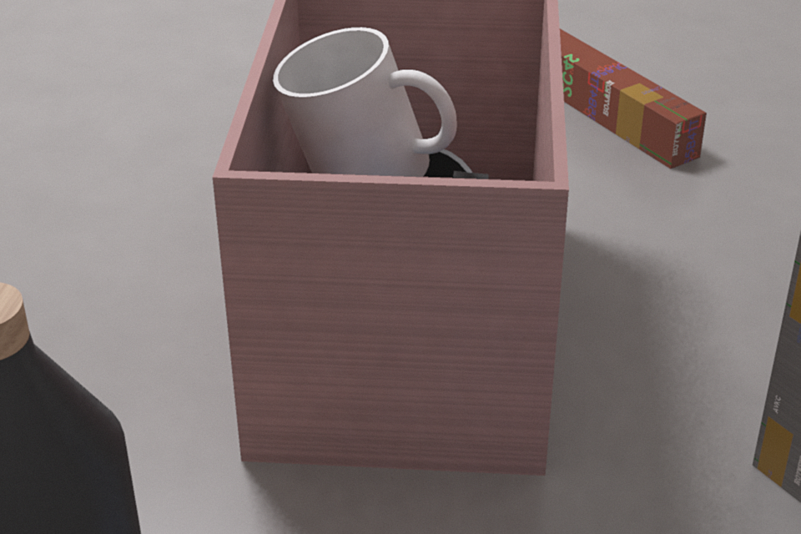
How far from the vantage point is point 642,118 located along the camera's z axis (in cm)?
118.3

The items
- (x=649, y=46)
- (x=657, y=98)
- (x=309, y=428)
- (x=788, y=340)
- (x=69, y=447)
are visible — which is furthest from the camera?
(x=649, y=46)

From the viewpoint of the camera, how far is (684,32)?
4.579 feet

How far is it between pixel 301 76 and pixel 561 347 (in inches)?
10.74

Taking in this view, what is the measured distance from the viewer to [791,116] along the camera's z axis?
1250 millimetres

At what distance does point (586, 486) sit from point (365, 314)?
7.47 inches

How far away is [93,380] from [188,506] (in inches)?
5.85

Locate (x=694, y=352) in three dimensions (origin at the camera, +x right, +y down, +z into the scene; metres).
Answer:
(0.214, 0.062, 0.967)

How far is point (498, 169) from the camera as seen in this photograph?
1074 millimetres

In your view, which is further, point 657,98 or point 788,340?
point 657,98

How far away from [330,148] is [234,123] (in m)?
0.09

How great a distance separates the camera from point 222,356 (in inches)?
38.01

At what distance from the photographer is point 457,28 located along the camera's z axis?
39.52 inches

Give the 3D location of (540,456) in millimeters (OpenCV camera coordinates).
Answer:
(90, 122, 856)

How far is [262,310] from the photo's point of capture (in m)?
0.80

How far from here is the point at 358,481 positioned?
33.94 inches

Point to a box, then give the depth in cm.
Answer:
(630, 104), 119.0 cm

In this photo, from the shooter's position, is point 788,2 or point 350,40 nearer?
point 350,40
